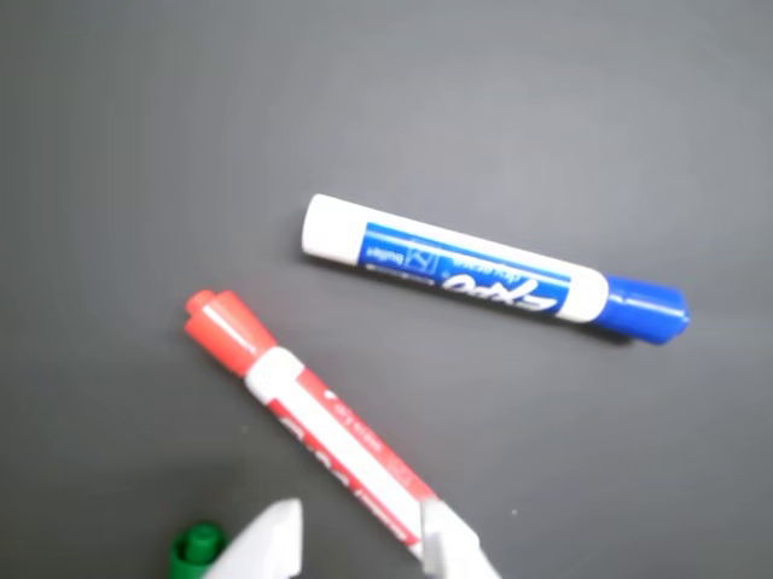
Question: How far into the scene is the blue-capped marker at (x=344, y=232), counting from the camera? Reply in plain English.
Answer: The depth is 125 mm.

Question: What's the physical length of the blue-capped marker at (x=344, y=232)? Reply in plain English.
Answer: Probably 118 mm.

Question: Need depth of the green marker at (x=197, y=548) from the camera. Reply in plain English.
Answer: Maybe 137 mm.

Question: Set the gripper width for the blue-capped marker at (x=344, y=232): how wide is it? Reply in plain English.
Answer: 17 mm or so.

